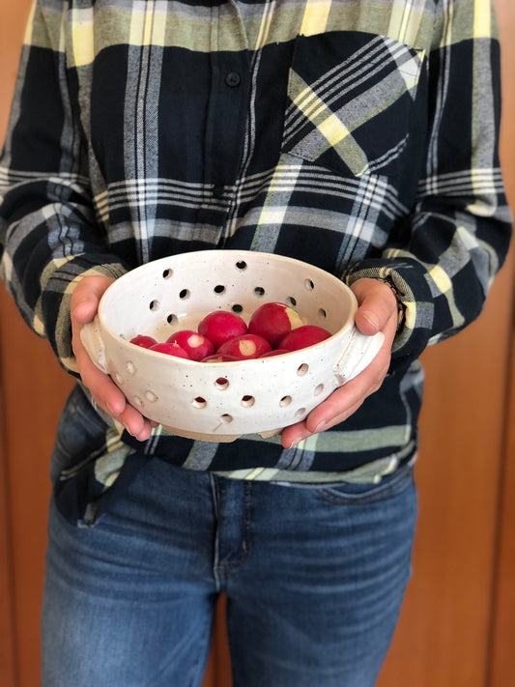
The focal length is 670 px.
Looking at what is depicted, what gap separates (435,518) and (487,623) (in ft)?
0.71

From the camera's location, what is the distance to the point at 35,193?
0.78m

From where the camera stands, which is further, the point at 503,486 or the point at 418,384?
the point at 503,486

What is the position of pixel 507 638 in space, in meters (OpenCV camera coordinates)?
(0.44, 0.51, 1.17)

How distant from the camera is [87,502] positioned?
737 mm

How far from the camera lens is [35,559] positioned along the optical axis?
1333 mm

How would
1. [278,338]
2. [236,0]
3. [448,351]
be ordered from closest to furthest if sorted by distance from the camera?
[278,338], [236,0], [448,351]

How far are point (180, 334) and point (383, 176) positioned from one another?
11.5 inches

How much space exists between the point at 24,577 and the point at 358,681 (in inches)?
32.1

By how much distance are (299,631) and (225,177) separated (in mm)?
505

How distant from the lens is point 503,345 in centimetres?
107

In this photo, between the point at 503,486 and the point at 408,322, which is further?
the point at 503,486

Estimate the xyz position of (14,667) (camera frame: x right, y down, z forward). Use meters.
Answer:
(-0.49, 0.66, 1.37)

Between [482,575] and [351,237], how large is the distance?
0.76 meters

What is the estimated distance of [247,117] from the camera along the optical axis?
2.32 ft

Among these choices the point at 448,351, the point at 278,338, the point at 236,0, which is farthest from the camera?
the point at 448,351

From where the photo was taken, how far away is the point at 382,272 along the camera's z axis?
2.09 ft

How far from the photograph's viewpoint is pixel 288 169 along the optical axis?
0.69 metres

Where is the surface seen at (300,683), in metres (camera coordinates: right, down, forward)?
(0.05, 0.38, 0.76)

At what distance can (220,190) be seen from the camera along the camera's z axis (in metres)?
0.72

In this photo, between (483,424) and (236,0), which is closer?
(236,0)

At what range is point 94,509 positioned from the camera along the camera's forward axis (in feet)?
2.41

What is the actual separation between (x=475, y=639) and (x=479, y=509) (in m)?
0.25
